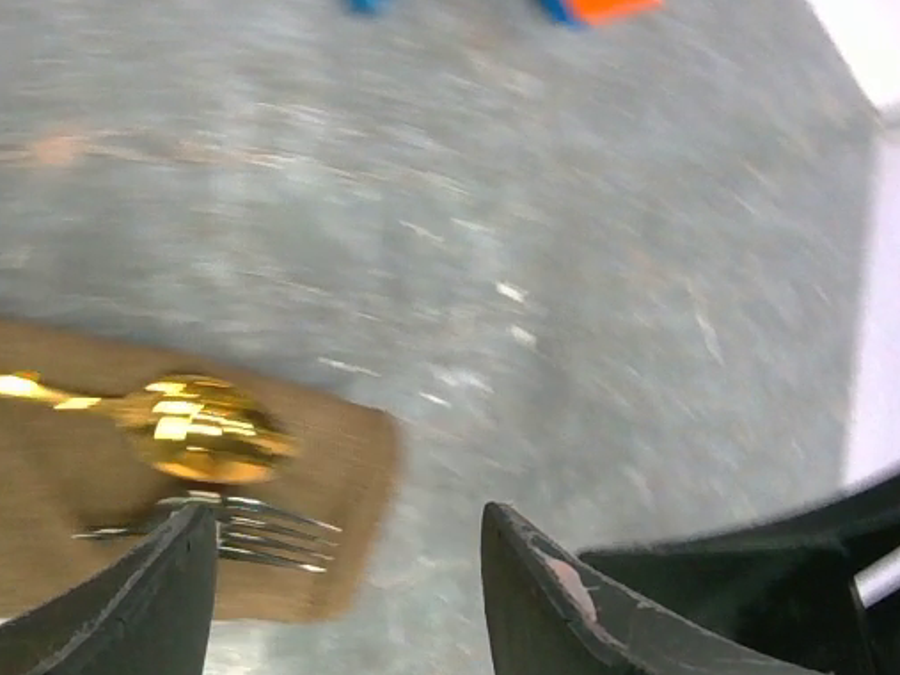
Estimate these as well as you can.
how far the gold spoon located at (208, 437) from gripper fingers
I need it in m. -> approx. 0.109 m
